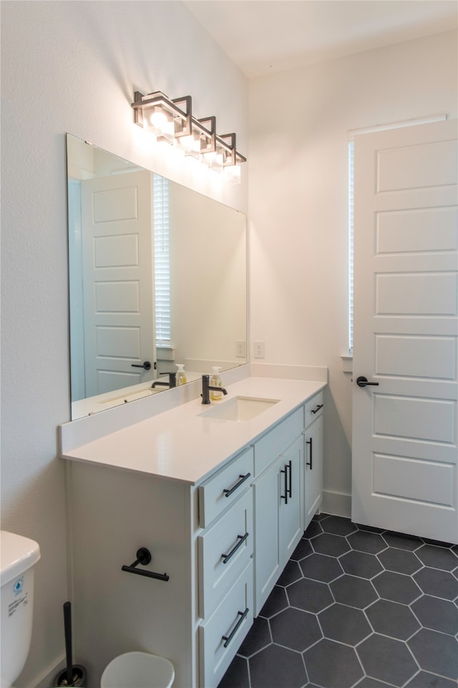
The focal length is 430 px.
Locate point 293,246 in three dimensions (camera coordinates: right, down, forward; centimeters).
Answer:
(40, -62, 272)

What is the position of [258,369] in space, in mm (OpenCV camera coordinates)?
(197, 168, 2855)

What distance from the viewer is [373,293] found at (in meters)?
2.38

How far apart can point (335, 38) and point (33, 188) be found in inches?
78.1

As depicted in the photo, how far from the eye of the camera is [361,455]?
249 cm

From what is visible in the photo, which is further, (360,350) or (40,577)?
(360,350)

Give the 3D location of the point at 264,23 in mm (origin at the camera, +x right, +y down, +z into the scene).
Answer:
(183, -1658, 2232)

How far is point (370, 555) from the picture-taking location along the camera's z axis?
2221 millimetres

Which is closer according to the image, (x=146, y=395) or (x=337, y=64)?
(x=146, y=395)

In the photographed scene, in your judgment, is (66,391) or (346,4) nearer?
(66,391)

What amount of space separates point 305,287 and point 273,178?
0.72 meters

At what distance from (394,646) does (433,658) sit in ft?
0.43

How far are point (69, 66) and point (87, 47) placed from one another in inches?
5.4

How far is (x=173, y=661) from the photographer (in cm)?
129

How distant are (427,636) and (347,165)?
2360 millimetres

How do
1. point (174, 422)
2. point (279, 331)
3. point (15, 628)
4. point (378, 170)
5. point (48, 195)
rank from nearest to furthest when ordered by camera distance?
point (15, 628)
point (48, 195)
point (174, 422)
point (378, 170)
point (279, 331)

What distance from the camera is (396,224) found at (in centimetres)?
232

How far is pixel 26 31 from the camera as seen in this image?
1.28m

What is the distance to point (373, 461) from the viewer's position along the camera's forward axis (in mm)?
2467

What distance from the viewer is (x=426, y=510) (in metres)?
2.35

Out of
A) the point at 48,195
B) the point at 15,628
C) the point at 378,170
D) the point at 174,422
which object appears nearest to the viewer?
the point at 15,628

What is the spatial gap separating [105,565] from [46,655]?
0.35 m

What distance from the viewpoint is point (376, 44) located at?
2412 mm
